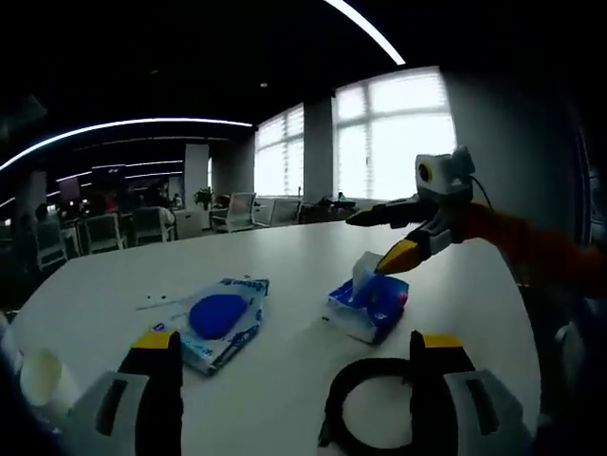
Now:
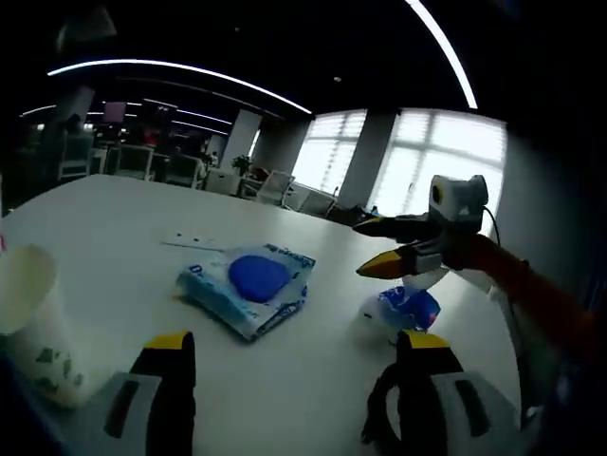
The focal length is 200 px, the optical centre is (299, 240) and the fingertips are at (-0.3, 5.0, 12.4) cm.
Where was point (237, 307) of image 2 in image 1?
[193, 350]
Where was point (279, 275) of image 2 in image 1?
[235, 306]
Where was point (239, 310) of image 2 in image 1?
[195, 352]
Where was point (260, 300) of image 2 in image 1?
[218, 336]
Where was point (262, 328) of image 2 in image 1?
[218, 361]
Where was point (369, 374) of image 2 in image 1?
[328, 376]
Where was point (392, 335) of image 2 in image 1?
[353, 331]
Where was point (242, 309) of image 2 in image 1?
[198, 350]
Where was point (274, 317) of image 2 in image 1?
[229, 349]
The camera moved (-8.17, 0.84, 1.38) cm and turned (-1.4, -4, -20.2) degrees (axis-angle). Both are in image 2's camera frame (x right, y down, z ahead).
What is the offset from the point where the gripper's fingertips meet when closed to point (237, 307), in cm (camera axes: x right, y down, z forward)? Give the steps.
Same point in image 1: (193, 350)
Lens distortion: too large to triangulate
Estimated depth ≈ 17.9 cm
Right of the camera ≈ -6.0 cm
Down from the camera ≈ 6.5 cm
Offset = (right, down, depth) − fingertips = (-6.0, 6.5, 17.9) − (-0.3, 5.0, 12.4) = (-5.7, 1.5, 5.5) cm
Between the fingers? no
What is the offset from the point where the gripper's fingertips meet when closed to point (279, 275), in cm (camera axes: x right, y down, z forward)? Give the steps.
Same point in image 1: (235, 306)
Lens distortion: too large to triangulate
Estimated depth ≈ 28.7 cm
Right of the camera = (x − centre x) × depth ÷ focal length = (279 − 299) × 28.7 ÷ 200 = -2.9 cm
Down from the camera = (y − centre y) × depth ÷ focal length = (275 − 240) × 28.7 ÷ 200 = 5.0 cm
Offset = (right, down, depth) − fingertips = (-2.9, 5.0, 28.7) − (-0.3, 5.0, 12.4) = (-2.6, 0.0, 16.3) cm
Between the fingers? no
